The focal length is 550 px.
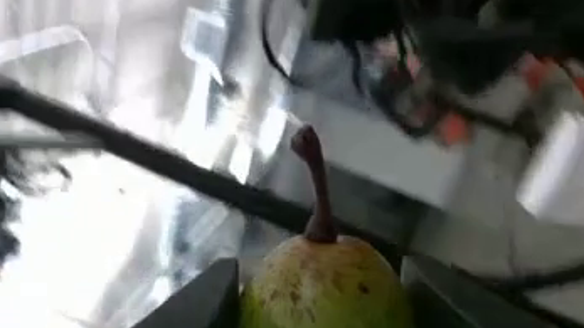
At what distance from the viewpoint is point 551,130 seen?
259.0 centimetres

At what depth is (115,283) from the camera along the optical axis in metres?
3.83

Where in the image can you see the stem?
(317,189)

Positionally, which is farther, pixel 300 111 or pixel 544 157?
pixel 300 111

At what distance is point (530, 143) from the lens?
8.546 ft

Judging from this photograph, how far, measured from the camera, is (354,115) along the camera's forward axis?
5.35 metres

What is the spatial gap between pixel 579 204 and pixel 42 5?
8.713 ft

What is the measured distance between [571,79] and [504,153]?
546mm

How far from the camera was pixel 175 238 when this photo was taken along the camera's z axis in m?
4.36

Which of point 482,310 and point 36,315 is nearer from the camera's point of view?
point 482,310

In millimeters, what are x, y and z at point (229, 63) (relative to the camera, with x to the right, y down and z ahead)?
(-528, -837, 4551)

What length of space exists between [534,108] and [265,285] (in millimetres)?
2896

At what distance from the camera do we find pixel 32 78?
9.332 ft

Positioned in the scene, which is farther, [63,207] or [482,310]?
[63,207]

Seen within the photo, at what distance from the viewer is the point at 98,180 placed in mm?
3391

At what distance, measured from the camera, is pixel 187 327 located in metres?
0.07

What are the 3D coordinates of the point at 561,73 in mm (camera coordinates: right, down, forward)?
(1372, -462, 2863)

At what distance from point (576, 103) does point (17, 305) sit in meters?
3.20
